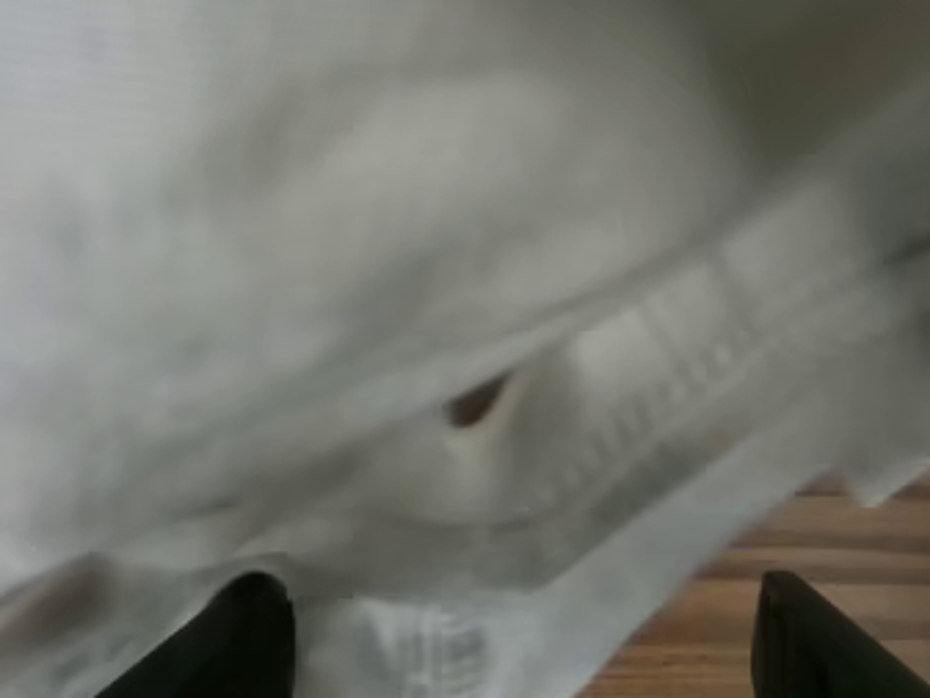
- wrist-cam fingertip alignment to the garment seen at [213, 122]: left: 3.9 centimetres; up: 4.3 centimetres
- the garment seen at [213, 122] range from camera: 11.1 centimetres
